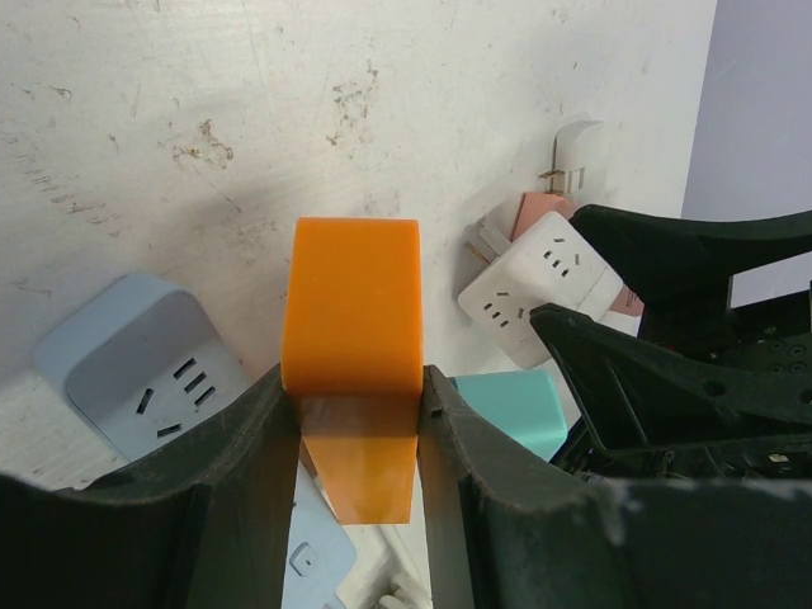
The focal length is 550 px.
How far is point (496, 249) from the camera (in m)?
0.32
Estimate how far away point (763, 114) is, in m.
0.61
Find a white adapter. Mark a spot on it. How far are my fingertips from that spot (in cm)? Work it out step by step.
Where the fingertips would meet: pixel (358, 374), depth ≈ 14.9 cm
White adapter: pixel (547, 269), depth ≈ 27.4 cm
Ahead = object depth − fingertip depth = 27.4 − 14.9 = 12.5 cm
Right of the fingertips ≈ 9.0 cm
Down from the fingertips ≈ -3.8 cm
Distance = √(ahead² + right² + down²) = √(12.5² + 9.0² + (-3.8)²) = 15.9 cm
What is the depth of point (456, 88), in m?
0.27
